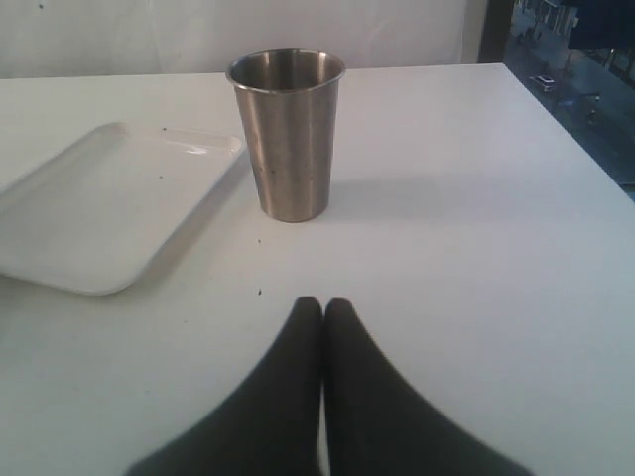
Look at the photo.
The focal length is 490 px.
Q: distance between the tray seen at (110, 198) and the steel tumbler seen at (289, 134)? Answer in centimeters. approximately 20.1 cm
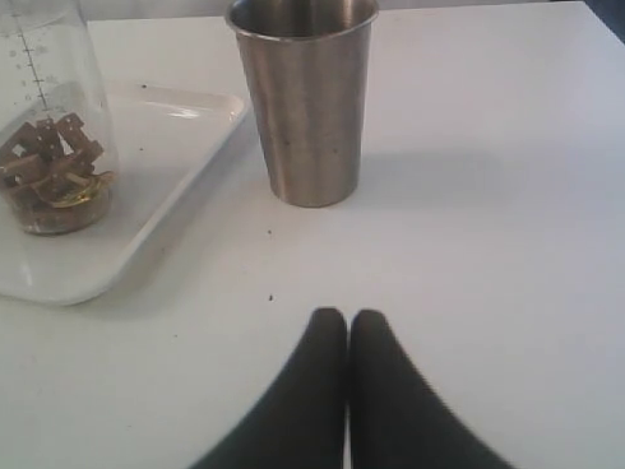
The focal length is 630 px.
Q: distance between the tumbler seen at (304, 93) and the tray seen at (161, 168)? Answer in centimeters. approximately 16.0 cm
